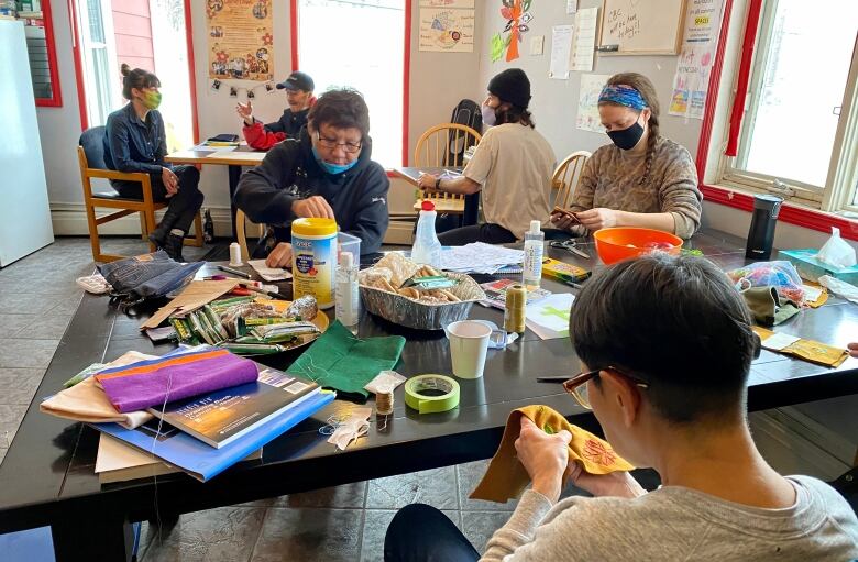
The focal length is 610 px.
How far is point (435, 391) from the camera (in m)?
1.059
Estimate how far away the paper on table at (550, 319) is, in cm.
144.2
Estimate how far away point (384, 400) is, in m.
1.015
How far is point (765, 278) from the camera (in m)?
1.619
